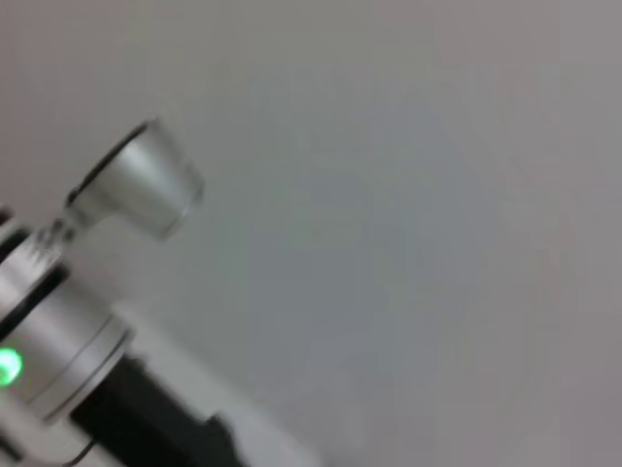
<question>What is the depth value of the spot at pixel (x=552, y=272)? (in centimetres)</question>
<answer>The spot at pixel (x=552, y=272) is at a depth of 49.0 cm.</answer>
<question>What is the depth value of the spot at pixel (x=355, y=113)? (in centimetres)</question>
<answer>The spot at pixel (x=355, y=113) is at a depth of 53.8 cm.</answer>
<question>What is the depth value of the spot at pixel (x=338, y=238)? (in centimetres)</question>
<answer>The spot at pixel (x=338, y=238) is at a depth of 58.0 cm.</answer>
